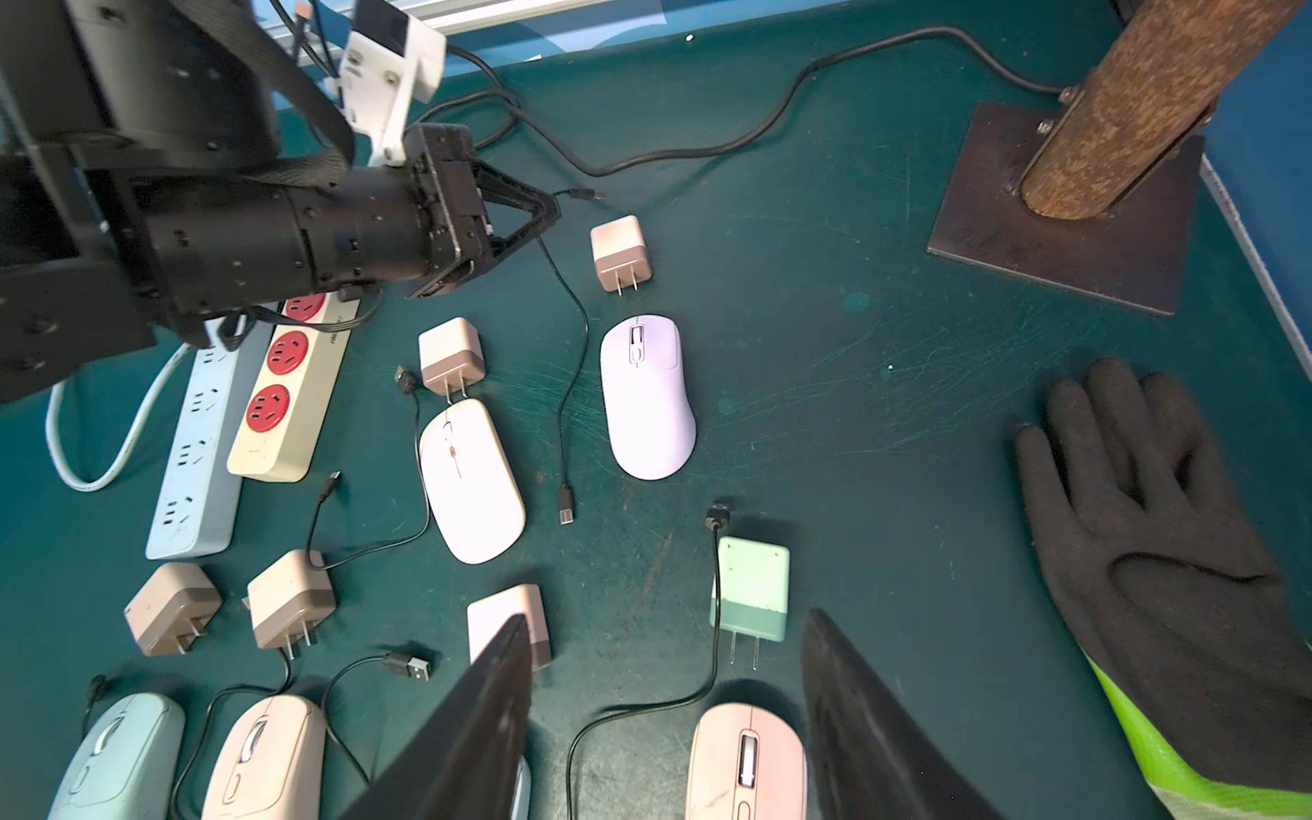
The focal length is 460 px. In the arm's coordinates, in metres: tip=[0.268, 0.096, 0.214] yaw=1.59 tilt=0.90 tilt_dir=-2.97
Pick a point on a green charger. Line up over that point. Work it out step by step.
Green charger: pixel (749, 590)
Going straight down, the gripper lands at: (715, 630)
Gap right in the picture ≈ 0.019 m
Gap up in the picture ≈ 0.020 m
Picture right, in the arm's axes = (cos(yaw), sin(yaw)) = (cos(1.59), sin(1.59)) = (-0.019, 1.000)
Picture up, in the arm's axes = (-sin(yaw), cos(yaw)) = (-1.000, -0.019)
Move = gap right × picture right + gap up × picture up = 0.019 × (-0.019, 1.000) + 0.020 × (-1.000, -0.019) = (-0.020, 0.019) m
Goal = tip + move = (0.268, 0.096) + (-0.020, 0.019) = (0.248, 0.115) m
Length of the move = √((-0.020)² + 0.019²) = 0.028 m
Lined up before moving (within 0.02 m)? 0.028 ≥ 0.02, so no
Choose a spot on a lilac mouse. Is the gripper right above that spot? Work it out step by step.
Lilac mouse: pixel (647, 399)
Going straight down, the gripper lands at: (715, 630)
Gap right in the picture ≈ -0.040 m
Gap up in the picture ≈ 0.130 m
Picture right, in the arm's axes = (cos(yaw), sin(yaw)) = (cos(1.59), sin(1.59)) = (-0.019, 1.000)
Picture up, in the arm's axes = (-sin(yaw), cos(yaw)) = (-1.000, -0.019)
Move = gap right × picture right + gap up × picture up = -0.040 × (-0.019, 1.000) + 0.130 × (-1.000, -0.019) = (-0.129, -0.042) m
Goal = tip + move = (0.268, 0.096) + (-0.129, -0.042) = (0.139, 0.054) m
Length of the move = √((-0.129)² + (-0.042)²) = 0.136 m
Lined up (within 0.02 m)? 0.136 ≥ 0.02, so no
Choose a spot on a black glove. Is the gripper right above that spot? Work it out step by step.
Black glove: pixel (1164, 541)
Going straight down, the gripper lands at: (715, 630)
Gap right in the picture ≈ 0.233 m
Gap up in the picture ≈ 0.042 m
Picture right, in the arm's axes = (cos(yaw), sin(yaw)) = (cos(1.59), sin(1.59)) = (-0.019, 1.000)
Picture up, in the arm's axes = (-sin(yaw), cos(yaw)) = (-1.000, -0.019)
Move = gap right × picture right + gap up × picture up = 0.233 × (-0.019, 1.000) + 0.042 × (-1.000, -0.019) = (-0.046, 0.232) m
Goal = tip + move = (0.268, 0.096) + (-0.046, 0.232) = (0.222, 0.328) m
Length of the move = √((-0.046)² + 0.232²) = 0.237 m
Lined up (within 0.02 m)? 0.237 ≥ 0.02, so no
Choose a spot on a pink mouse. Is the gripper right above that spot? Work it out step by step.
Pink mouse: pixel (746, 761)
Going straight down, the gripper lands at: (715, 630)
Gap right in the picture ≈ 0.012 m
Gap up in the picture ≈ -0.056 m
Picture right, in the arm's axes = (cos(yaw), sin(yaw)) = (cos(1.59), sin(1.59)) = (-0.019, 1.000)
Picture up, in the arm's axes = (-sin(yaw), cos(yaw)) = (-1.000, -0.019)
Move = gap right × picture right + gap up × picture up = 0.012 × (-0.019, 1.000) + (-0.056) × (-1.000, -0.019) = (0.056, 0.013) m
Goal = tip + move = (0.268, 0.096) + (0.056, 0.013) = (0.324, 0.109) m
Length of the move = √(0.056² + 0.013²) = 0.057 m
Lined up (within 0.02 m)? 0.057 ≥ 0.02, so no
